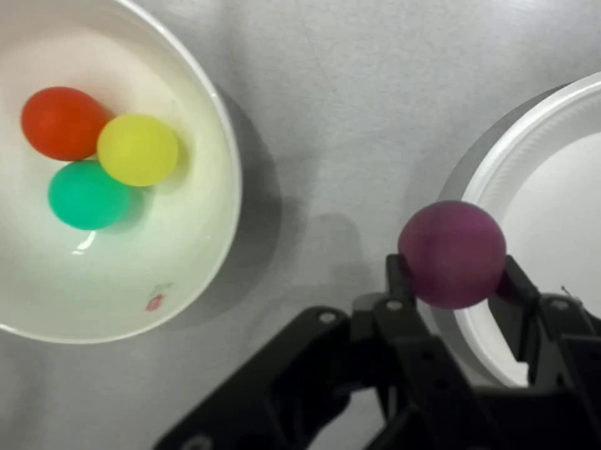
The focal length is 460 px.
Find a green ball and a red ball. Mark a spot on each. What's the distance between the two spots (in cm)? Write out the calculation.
Green ball: at (89, 195), depth ≈ 24.7 cm
Red ball: at (64, 124), depth ≈ 23.5 cm
Difference across the image ≈ 3.6 cm
Depth difference = 24.7 - 23.5 = 1.2 cm
Distance = √(difference across the image² + depth difference²) = √(3.6² + 1.2²) = 3.8 cm
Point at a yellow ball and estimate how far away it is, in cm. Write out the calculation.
Position in the image: (137, 149)
Edge pixels: (121, 183), (156, 117)
Size in pixels = √((156 - 121)² + (183 - 117)²) = 75 px
True size ≈ 4.0 cm
Depth = focal length × true size / size in pixels = 460 × 4.0 / 75 = 24.5 cm
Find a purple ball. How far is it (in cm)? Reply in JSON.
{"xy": [452, 253], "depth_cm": 15.9}
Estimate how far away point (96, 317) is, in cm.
24.8
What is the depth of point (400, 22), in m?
0.265
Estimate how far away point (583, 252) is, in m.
0.306
